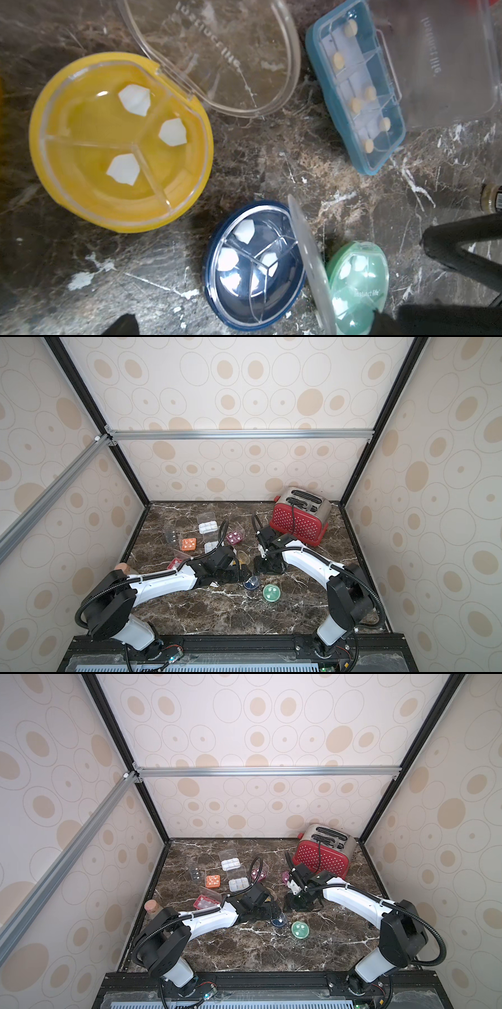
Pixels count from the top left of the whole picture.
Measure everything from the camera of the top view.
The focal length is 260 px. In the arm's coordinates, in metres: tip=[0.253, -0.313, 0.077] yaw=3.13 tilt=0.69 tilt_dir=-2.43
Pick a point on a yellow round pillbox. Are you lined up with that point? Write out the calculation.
Yellow round pillbox: pixel (120, 142)
Going straight down, the gripper lands at: (203, 282)
Offset right in the picture ≈ -0.038 m
Offset up in the picture ≈ 0.069 m
Picture right, in the arm's axes = (cos(yaw), sin(yaw)) = (cos(3.13), sin(3.13)) = (-1.000, 0.012)
Picture up, in the arm's axes = (-sin(yaw), cos(yaw)) = (-0.012, -1.000)
Move = offset right × picture right + offset up × picture up = -0.038 × (-1.000, 0.012) + 0.069 × (-0.012, -1.000) = (0.037, -0.069) m
Target = tip + move = (0.253, -0.313) + (0.037, -0.069) = (0.290, -0.382) m
Distance to move = √(0.037² + (-0.069)²) = 0.078 m
Lined up (within 0.02 m)? 0.078 ≥ 0.02, so no
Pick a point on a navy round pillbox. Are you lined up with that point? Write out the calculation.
Navy round pillbox: pixel (251, 264)
Going straight down, the gripper lands at: (203, 282)
Offset right in the picture ≈ 0.035 m
Offset up in the picture ≈ 0.000 m
Picture right, in the arm's axes = (cos(yaw), sin(yaw)) = (cos(3.13), sin(3.13)) = (-1.000, 0.012)
Picture up, in the arm's axes = (-sin(yaw), cos(yaw)) = (-0.012, -1.000)
Move = offset right × picture right + offset up × picture up = 0.035 × (-1.000, 0.012) + 0.000 × (-0.012, -1.000) = (-0.035, 0.000) m
Target = tip + move = (0.253, -0.313) + (-0.035, 0.000) = (0.218, -0.313) m
Distance to move = √((-0.035)² + 0.000²) = 0.035 m
Lined up (within 0.02 m)? 0.035 ≥ 0.02, so no
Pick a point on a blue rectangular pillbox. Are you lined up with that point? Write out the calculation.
Blue rectangular pillbox: pixel (355, 94)
Going straight down, the gripper lands at: (203, 282)
Offset right in the picture ≈ 0.129 m
Offset up in the picture ≈ 0.113 m
Picture right, in the arm's axes = (cos(yaw), sin(yaw)) = (cos(3.13), sin(3.13)) = (-1.000, 0.012)
Picture up, in the arm's axes = (-sin(yaw), cos(yaw)) = (-0.012, -1.000)
Move = offset right × picture right + offset up × picture up = 0.129 × (-1.000, 0.012) + 0.113 × (-0.012, -1.000) = (-0.130, -0.111) m
Target = tip + move = (0.253, -0.313) + (-0.130, -0.111) = (0.123, -0.424) m
Distance to move = √((-0.130)² + (-0.111)²) = 0.171 m
Lined up (within 0.02 m)? 0.171 ≥ 0.02, so no
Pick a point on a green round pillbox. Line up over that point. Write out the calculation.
Green round pillbox: pixel (357, 288)
Going straight down, the gripper lands at: (203, 282)
Offset right in the picture ≈ 0.134 m
Offset up in the picture ≈ -0.033 m
Picture right, in the arm's axes = (cos(yaw), sin(yaw)) = (cos(3.13), sin(3.13)) = (-1.000, 0.012)
Picture up, in the arm's axes = (-sin(yaw), cos(yaw)) = (-0.012, -1.000)
Move = offset right × picture right + offset up × picture up = 0.134 × (-1.000, 0.012) + (-0.033) × (-0.012, -1.000) = (-0.134, 0.035) m
Target = tip + move = (0.253, -0.313) + (-0.134, 0.035) = (0.119, -0.278) m
Distance to move = √((-0.134)² + 0.035²) = 0.138 m
Lined up before moving (within 0.02 m)? 0.138 ≥ 0.02, so no
